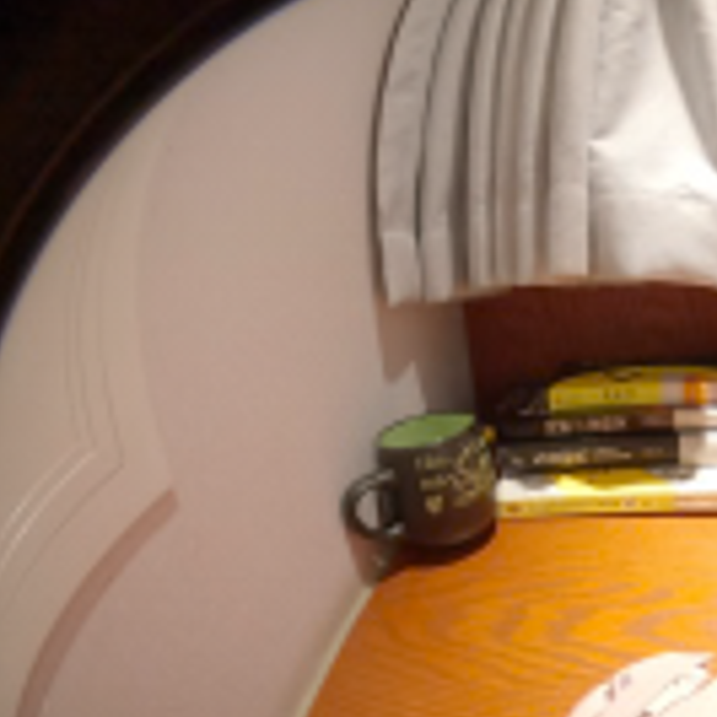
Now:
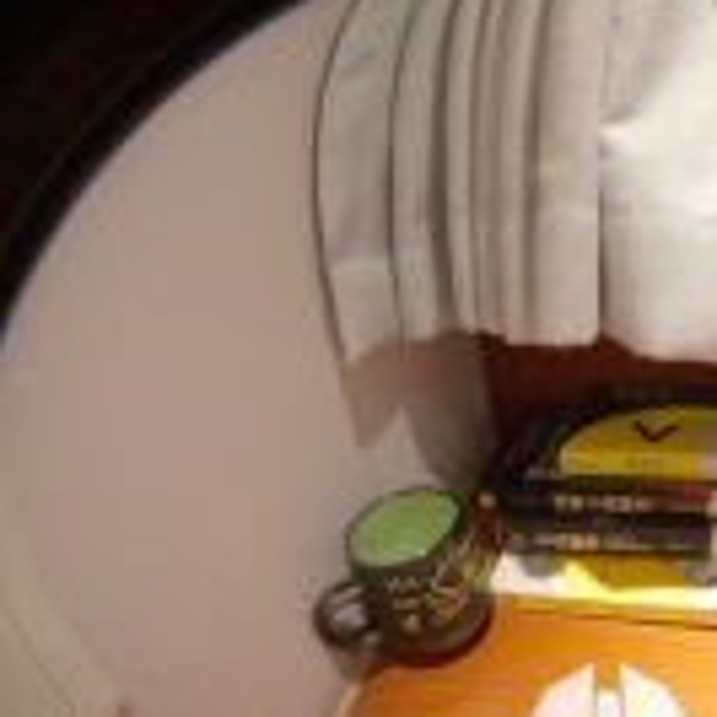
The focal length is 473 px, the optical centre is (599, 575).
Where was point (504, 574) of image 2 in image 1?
[504, 491]
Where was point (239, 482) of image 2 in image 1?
[305, 365]
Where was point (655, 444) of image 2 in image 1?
[624, 382]
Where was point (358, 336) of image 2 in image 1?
[397, 286]
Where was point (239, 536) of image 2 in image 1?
[298, 406]
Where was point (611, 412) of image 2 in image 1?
[585, 370]
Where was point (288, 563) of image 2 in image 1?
[329, 448]
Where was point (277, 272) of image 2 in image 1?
[345, 225]
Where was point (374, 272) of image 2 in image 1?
[408, 244]
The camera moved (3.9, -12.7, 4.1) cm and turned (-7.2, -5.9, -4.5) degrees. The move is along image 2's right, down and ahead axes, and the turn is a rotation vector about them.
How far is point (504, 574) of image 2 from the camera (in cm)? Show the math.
Match in image 1: (504, 491)
Lens distortion: small
With the camera's turn undone = (504, 491) rotated by (7.2, 5.9, 4.5) degrees = (561, 424)
Shift in y = 424 - 574 = -150 px
Pixels from centre = 424 - 575 = -151 px
Depth = (focal length * move down - pixels from centre * move ahead) / shift = (473 * (-12.7) - (-151) * 4.1) / (-150) = (-6007.1 - (-619.1)) / (-150) = -5388 / (-150) = 35.9 cm
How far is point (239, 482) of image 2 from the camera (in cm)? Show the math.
Match in image 1: (305, 365)
Lens distortion: too large to triangulate
Estimated depth ~ 19.1 cm
